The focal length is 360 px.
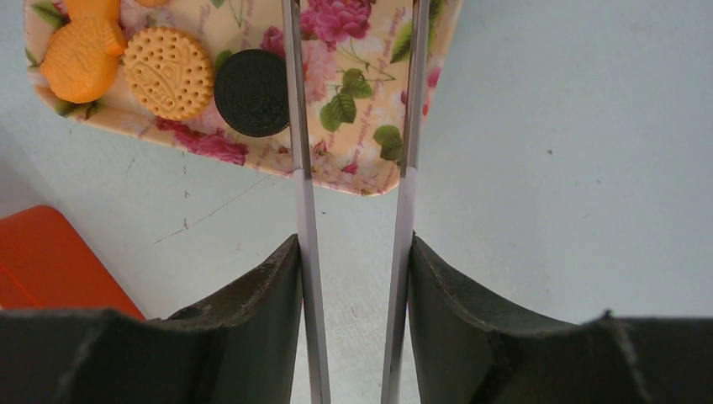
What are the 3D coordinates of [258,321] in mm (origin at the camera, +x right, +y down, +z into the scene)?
(-21, 25, 76)

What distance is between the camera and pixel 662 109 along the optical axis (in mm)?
200

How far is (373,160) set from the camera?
21.3cm

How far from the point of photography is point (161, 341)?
0.04 metres

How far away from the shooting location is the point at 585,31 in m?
0.19

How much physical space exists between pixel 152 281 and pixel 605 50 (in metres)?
0.31

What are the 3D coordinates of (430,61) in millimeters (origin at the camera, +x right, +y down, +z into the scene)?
(37, -72, 187)

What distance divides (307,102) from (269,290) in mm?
139

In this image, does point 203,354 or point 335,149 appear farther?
point 335,149

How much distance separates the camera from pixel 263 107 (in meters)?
0.20

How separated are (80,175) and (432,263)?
23.4cm

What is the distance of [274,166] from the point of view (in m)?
0.20

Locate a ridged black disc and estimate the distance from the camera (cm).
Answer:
(253,93), 19.5 cm

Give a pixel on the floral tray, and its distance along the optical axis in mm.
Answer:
(353, 84), 200 mm

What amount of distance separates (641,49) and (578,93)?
0.04 metres

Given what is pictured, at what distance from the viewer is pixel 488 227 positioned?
8.89 inches

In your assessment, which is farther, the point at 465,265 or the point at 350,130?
the point at 465,265

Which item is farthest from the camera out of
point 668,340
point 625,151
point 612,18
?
point 625,151

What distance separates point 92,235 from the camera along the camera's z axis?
0.24 metres

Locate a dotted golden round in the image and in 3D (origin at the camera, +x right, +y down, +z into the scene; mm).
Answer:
[168, 71], at (-103, -70, 193)
